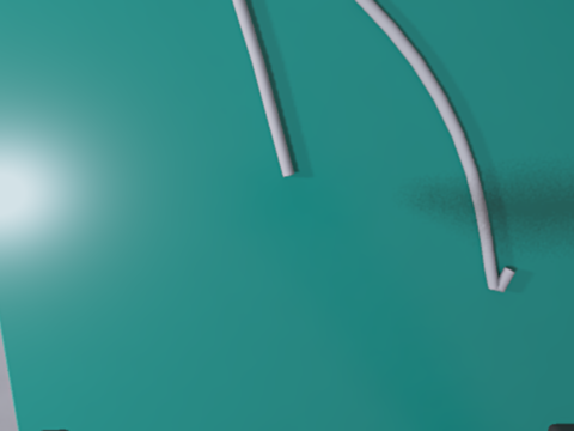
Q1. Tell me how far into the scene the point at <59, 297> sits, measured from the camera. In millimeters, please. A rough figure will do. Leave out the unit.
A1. 229

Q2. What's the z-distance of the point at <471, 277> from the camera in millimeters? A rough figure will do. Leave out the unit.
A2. 227

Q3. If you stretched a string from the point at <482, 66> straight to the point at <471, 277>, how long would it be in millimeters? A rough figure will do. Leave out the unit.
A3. 97

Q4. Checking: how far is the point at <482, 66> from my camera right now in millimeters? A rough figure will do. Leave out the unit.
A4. 209

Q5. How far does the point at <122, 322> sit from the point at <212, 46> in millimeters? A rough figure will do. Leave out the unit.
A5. 134

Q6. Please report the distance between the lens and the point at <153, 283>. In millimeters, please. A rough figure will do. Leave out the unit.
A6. 228

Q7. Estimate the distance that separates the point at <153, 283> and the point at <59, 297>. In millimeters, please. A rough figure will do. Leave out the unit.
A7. 45

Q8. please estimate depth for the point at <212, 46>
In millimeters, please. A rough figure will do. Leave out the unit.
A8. 207

